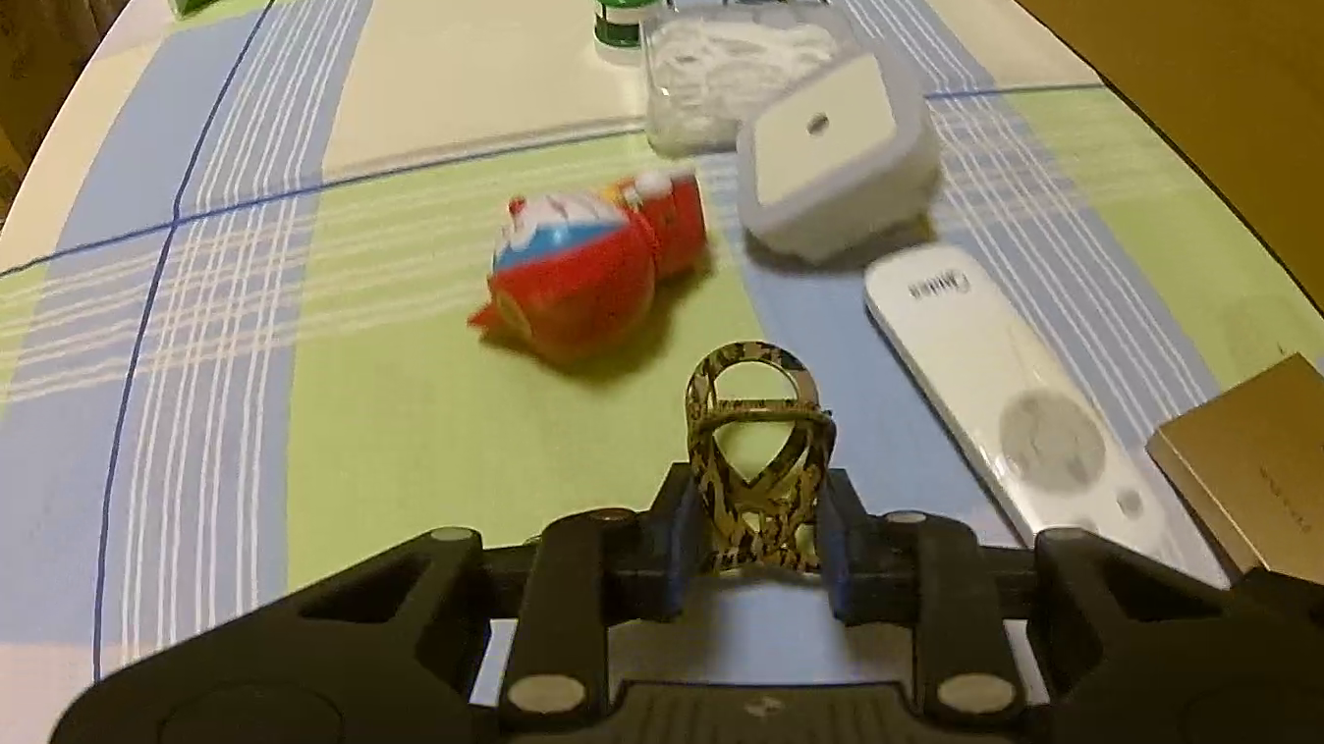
> What would you say the width of the red Doraemon toy is, in centimetres? Reply in plain English.
My estimate is 4.1 centimetres.
> How far into the scene is the red Doraemon toy, counting from the camera, in centimetres? Reply in plain English.
About 17.5 centimetres from the camera.
